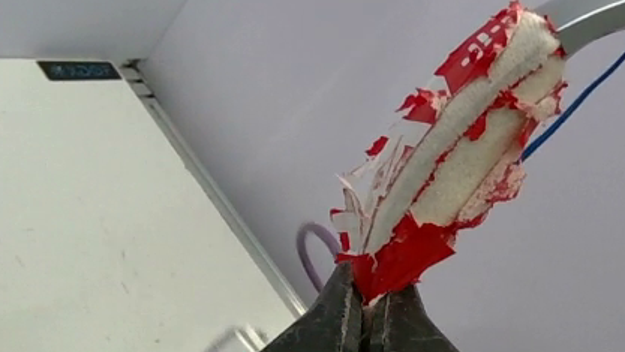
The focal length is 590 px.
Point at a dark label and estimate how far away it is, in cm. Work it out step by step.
Pixel: (56, 71)
Endpoints: (44, 71), (116, 71)
Apparent span = 116 − 44 = 72 px
True span ≈ 9.7 cm
Depth = focal length × true span ÷ apparent span = 590 × 9.7 ÷ 72 = 79.5 cm
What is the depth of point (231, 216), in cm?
82.7
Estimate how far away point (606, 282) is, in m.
0.677
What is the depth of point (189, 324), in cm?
66.7
